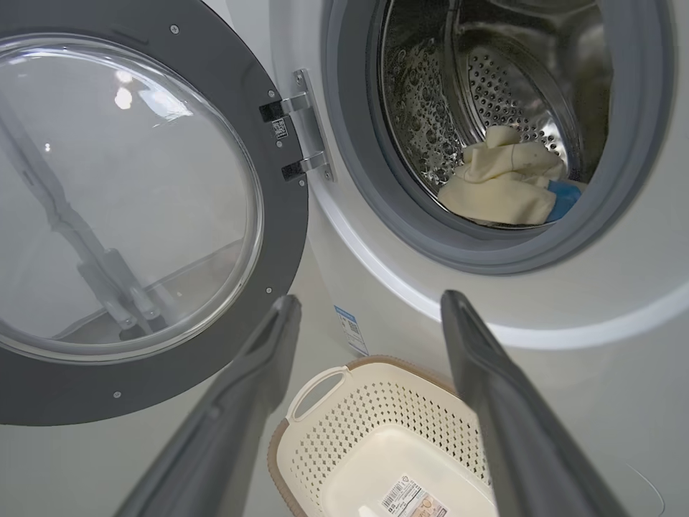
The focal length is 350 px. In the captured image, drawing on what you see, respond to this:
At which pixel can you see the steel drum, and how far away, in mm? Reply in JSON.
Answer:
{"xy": [487, 87], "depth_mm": 570}

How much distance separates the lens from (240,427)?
0.237 feet

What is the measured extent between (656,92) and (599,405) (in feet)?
0.913

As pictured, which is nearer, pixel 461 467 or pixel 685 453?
pixel 685 453

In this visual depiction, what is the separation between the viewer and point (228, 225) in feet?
1.519

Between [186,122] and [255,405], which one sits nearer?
[255,405]

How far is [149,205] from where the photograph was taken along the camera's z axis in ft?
1.374

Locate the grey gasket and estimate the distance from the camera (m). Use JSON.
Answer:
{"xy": [374, 186], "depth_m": 0.451}

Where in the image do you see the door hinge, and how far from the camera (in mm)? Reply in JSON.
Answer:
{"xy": [315, 126], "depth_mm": 465}

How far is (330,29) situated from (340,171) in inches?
6.80

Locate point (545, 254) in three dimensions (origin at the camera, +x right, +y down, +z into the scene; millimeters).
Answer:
(179, -4, 304)

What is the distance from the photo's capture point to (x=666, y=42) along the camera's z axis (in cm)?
17.5

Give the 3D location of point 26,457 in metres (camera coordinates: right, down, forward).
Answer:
(-0.662, 0.415, 0.753)

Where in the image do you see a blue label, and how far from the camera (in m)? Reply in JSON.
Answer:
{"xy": [348, 327], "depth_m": 0.717}

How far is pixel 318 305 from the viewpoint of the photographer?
952mm

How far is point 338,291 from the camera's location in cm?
65.8

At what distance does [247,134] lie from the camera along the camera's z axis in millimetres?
435

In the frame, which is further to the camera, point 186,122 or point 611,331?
point 186,122

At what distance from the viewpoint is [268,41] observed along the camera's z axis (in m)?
0.418

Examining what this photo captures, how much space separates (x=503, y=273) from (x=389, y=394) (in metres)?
0.313

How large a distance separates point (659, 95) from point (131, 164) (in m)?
0.465
